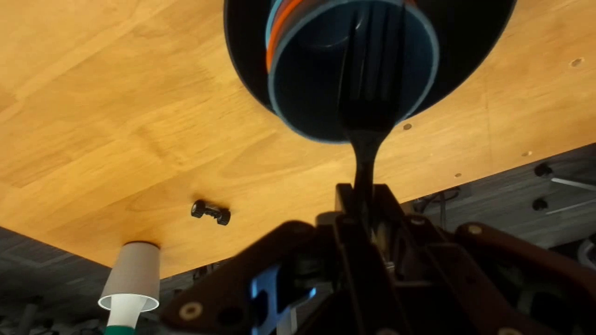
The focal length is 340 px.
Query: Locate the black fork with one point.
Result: (367, 109)
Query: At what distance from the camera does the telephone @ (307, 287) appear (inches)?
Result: not in frame
